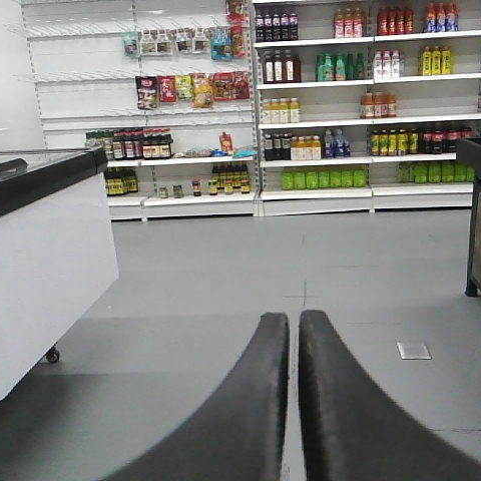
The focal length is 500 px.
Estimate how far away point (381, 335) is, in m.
2.052
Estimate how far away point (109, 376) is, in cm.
186.0
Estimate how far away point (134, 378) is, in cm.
183.7
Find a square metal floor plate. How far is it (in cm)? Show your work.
Position in the image: (409, 350)
Edges: (399, 350), (429, 350)
Span in pixels = 429 − 399 = 30 px
Real span ≈ 11.4 cm
Depth = focal length × real span / span in pixels = 500 × 11.4 / 30 = 190.0 cm
